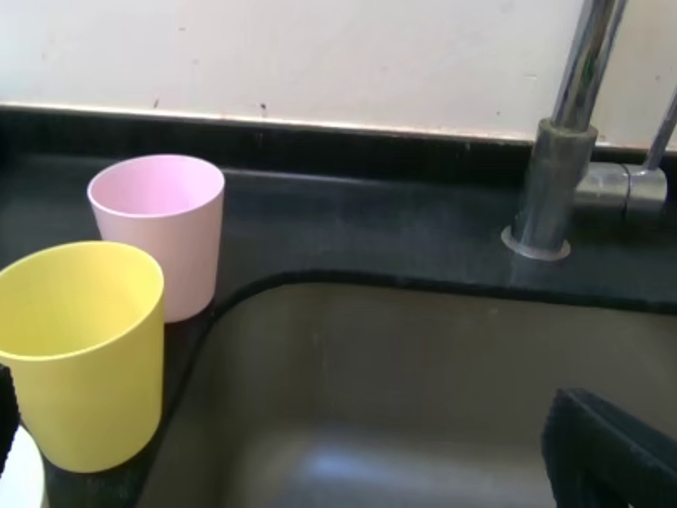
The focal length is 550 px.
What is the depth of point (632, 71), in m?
0.44
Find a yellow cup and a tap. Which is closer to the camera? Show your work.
Yellow cup: at (69, 308), depth ≈ 26.3 cm
Tap: at (567, 181), depth ≈ 36.8 cm
Depths: 26.3 < 36.8
Closer to the camera: yellow cup
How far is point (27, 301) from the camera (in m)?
0.25
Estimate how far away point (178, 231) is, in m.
0.30
